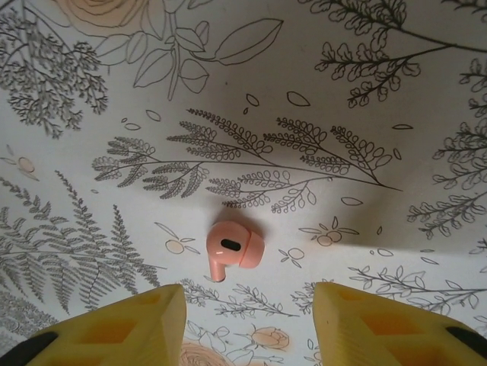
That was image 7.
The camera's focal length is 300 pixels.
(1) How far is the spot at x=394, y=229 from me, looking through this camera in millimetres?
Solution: ~96 mm.
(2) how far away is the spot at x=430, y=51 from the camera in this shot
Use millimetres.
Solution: ~70 mm.
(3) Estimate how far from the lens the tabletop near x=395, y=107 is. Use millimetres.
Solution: ~78 mm.
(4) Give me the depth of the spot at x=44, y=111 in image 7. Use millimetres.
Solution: ~110 mm.
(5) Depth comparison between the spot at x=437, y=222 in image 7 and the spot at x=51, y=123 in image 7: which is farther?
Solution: The spot at x=51, y=123 in image 7.
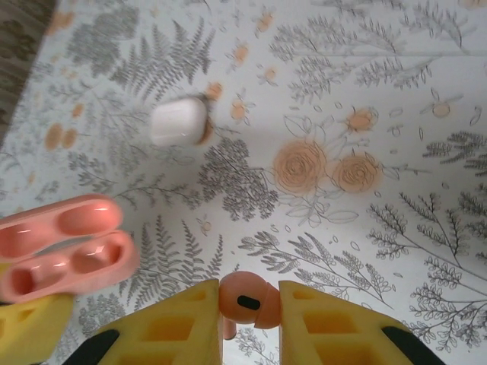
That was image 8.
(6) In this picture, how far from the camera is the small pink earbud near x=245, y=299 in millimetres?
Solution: ~82 mm.
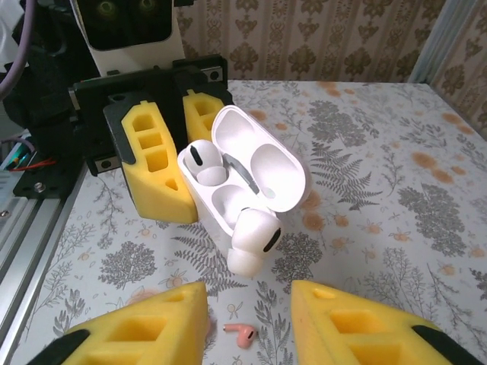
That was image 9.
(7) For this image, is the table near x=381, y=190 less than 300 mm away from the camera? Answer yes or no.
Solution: No.
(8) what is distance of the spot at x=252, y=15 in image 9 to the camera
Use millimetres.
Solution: ~645 mm.
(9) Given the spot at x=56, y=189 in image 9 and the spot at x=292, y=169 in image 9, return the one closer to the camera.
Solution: The spot at x=292, y=169 in image 9.
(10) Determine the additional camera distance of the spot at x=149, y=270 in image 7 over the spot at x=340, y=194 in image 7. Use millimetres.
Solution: ~46 mm.
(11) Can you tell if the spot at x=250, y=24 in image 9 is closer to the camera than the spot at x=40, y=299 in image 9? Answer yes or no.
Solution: No.
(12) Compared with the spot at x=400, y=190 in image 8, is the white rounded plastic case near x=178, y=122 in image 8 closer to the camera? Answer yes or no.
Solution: No.
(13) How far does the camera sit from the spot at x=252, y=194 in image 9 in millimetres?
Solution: ~127 mm.
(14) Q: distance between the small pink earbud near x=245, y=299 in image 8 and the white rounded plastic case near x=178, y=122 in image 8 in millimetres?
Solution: ~212 mm.
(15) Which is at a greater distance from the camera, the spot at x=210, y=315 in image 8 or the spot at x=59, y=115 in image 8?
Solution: The spot at x=59, y=115 in image 8.
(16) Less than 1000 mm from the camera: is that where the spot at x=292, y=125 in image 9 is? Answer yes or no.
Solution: Yes.
